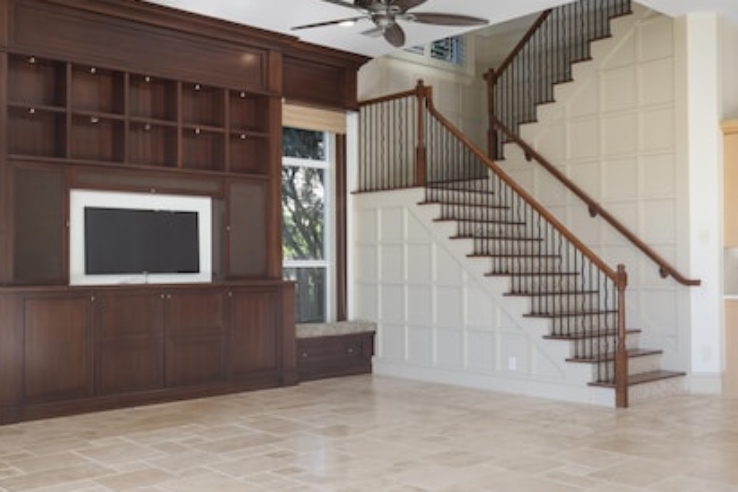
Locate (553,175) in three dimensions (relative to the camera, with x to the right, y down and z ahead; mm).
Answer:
(1961, -753, 8363)

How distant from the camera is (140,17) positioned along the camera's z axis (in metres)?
7.02

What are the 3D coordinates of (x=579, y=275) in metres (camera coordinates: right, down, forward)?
(2.17, 0.30, 8.10)

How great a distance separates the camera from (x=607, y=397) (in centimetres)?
638

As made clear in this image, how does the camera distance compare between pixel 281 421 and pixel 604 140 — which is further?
pixel 604 140

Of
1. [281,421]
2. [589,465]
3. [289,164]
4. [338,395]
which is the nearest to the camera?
[589,465]

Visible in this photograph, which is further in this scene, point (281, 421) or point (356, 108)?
point (356, 108)

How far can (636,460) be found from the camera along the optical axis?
456 cm

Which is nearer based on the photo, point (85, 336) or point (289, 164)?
point (85, 336)

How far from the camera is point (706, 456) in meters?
4.59

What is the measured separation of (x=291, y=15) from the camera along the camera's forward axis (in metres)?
7.32

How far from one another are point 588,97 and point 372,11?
3.72 meters

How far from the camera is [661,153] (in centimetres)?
739

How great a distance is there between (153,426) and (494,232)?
13.1 feet

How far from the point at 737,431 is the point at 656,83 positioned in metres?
3.56

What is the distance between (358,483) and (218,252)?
12.6 feet

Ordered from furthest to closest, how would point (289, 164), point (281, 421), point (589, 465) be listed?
point (289, 164) > point (281, 421) > point (589, 465)

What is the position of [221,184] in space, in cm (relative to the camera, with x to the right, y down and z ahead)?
(-135, -57, 764)

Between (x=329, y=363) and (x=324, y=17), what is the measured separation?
3.41 metres

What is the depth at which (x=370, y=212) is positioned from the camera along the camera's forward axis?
8.79m

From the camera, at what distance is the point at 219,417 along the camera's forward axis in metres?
6.30

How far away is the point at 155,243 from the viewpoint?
23.8 feet

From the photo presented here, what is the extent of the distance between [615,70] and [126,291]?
500cm
